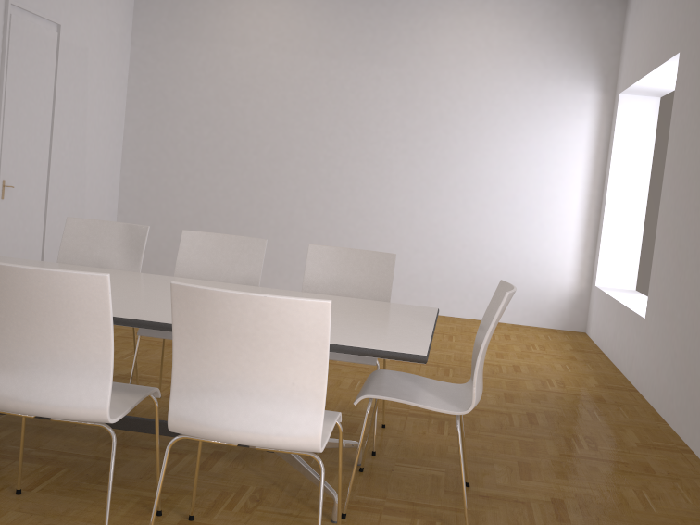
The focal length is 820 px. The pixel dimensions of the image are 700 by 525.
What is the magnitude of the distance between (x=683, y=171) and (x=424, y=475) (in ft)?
9.58

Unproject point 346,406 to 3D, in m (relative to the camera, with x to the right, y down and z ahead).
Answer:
(-0.02, 0.83, 4.74)

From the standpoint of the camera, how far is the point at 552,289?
8.54 metres

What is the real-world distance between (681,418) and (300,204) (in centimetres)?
501

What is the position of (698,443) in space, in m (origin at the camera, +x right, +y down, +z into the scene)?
(1.89, 0.98, 4.41)

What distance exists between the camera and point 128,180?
9.09 m

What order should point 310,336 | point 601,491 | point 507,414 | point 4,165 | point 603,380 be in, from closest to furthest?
point 310,336, point 601,491, point 507,414, point 603,380, point 4,165

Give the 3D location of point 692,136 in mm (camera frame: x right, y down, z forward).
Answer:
(2203, -811, 5215)

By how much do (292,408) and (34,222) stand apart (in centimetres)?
566

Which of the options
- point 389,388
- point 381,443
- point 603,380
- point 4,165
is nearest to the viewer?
point 389,388

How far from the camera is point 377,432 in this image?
4.27 metres

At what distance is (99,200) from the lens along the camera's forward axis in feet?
28.4

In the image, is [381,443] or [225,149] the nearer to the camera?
[381,443]

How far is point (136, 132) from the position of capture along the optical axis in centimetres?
904

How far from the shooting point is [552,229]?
8493mm

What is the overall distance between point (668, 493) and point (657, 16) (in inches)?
172

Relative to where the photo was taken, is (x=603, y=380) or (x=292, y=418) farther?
(x=603, y=380)

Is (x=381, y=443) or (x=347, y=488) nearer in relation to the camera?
(x=347, y=488)

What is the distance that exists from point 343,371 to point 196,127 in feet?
14.2

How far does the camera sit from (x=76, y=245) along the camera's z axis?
454cm

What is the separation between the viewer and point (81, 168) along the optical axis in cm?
818

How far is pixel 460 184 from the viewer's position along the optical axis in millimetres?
8594

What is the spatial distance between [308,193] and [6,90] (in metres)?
3.22
